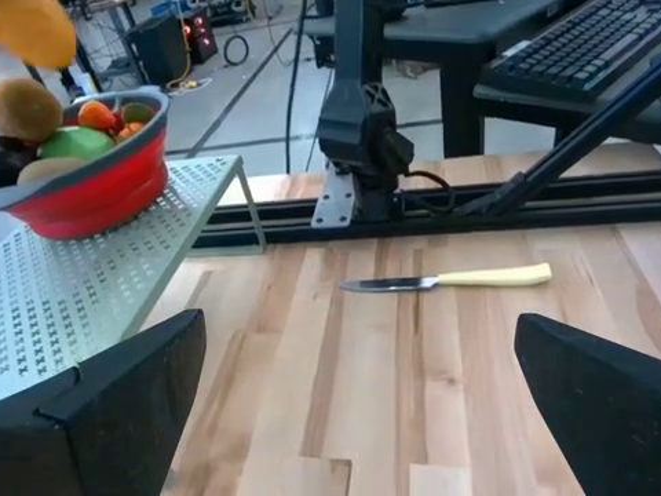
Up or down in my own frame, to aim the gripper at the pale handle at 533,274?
down

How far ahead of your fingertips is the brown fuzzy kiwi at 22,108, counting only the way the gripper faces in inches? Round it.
12 in

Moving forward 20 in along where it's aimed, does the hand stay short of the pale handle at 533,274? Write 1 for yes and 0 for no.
0

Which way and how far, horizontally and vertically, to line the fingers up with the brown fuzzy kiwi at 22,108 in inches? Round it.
left: 11 in, up: 2 in

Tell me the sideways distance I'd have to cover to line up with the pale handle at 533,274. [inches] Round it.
right: 8 in

